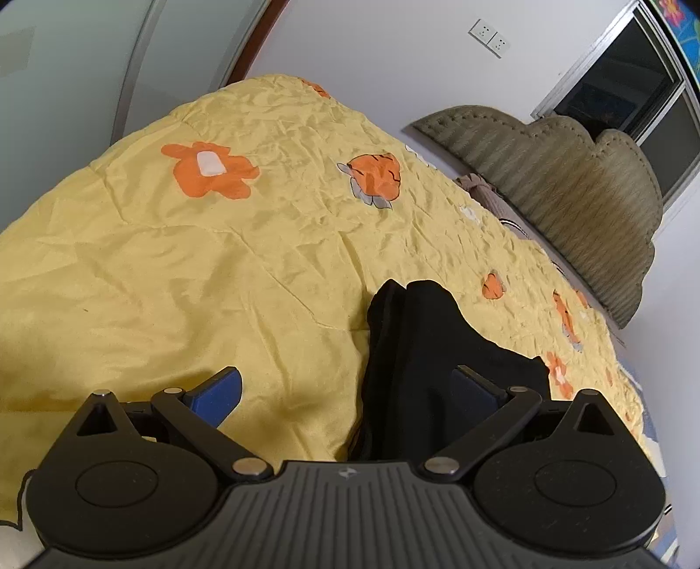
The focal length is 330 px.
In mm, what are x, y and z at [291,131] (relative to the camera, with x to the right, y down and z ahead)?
(-75, -219, 404)

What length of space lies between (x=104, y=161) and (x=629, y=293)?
2.676m

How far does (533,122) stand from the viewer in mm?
1174

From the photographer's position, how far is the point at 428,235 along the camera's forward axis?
451 mm

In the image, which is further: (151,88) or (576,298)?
(576,298)

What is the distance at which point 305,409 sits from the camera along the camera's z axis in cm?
18.7

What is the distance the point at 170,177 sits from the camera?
0.224m

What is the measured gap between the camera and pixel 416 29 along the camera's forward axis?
99.7cm

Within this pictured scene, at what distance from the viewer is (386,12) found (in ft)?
3.157

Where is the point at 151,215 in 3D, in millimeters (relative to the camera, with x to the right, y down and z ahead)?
(-137, -55, 196)

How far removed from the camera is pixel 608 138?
108.9 cm

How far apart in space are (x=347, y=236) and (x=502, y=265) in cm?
40.7

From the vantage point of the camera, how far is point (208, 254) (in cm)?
20.9

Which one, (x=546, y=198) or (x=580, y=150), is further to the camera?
(x=546, y=198)

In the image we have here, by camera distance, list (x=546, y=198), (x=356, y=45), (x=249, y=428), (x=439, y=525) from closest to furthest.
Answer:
(x=439, y=525) < (x=249, y=428) < (x=356, y=45) < (x=546, y=198)

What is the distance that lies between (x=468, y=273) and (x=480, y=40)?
3.977 ft

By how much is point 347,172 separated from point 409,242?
0.126 meters
